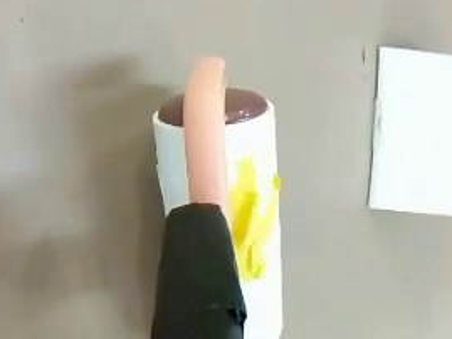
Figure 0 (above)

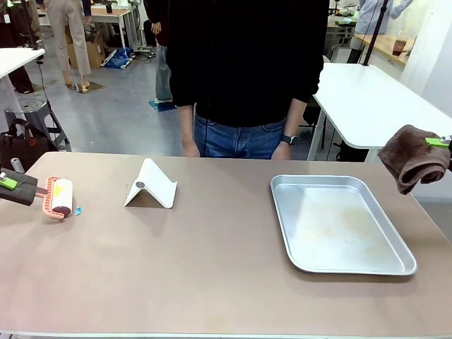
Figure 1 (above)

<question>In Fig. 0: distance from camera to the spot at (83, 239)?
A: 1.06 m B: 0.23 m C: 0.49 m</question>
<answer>B</answer>
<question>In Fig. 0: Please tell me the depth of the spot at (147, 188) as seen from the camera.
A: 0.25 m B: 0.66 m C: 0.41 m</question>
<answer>A</answer>
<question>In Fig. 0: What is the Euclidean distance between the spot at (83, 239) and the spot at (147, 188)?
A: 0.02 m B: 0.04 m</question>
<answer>B</answer>
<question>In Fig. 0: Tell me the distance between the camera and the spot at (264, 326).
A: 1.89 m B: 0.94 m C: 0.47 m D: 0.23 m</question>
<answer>D</answer>
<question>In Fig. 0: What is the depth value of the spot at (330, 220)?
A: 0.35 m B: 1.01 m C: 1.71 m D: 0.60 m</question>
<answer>A</answer>
